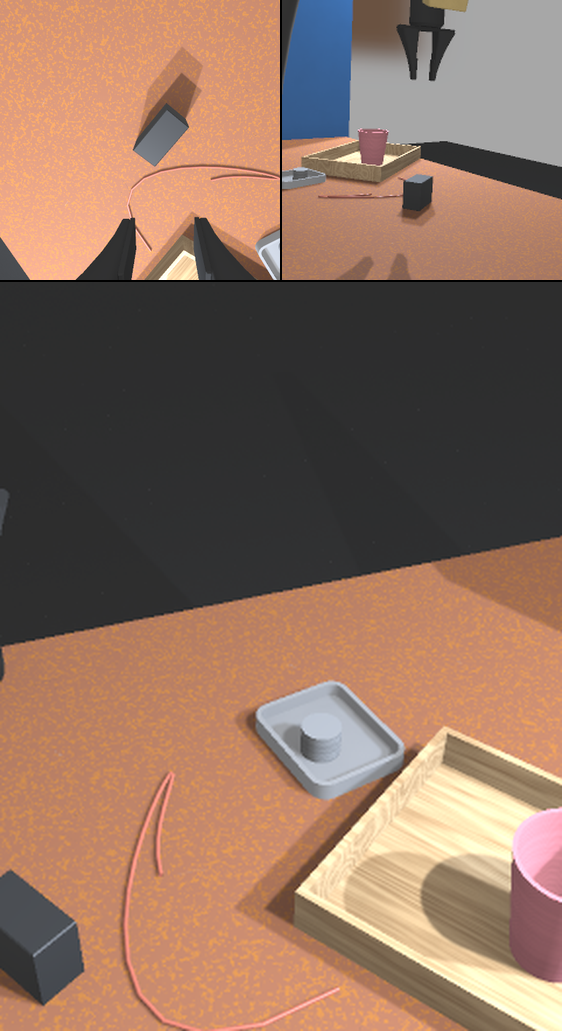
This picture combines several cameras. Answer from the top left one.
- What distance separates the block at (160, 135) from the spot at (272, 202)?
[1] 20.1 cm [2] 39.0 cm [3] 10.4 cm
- 1
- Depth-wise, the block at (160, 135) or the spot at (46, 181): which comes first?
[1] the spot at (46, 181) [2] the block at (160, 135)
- 2
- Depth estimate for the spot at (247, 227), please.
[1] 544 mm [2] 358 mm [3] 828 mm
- 2
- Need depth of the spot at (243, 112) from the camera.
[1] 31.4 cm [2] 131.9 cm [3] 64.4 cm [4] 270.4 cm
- 1
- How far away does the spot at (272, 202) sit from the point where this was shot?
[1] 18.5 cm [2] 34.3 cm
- 2
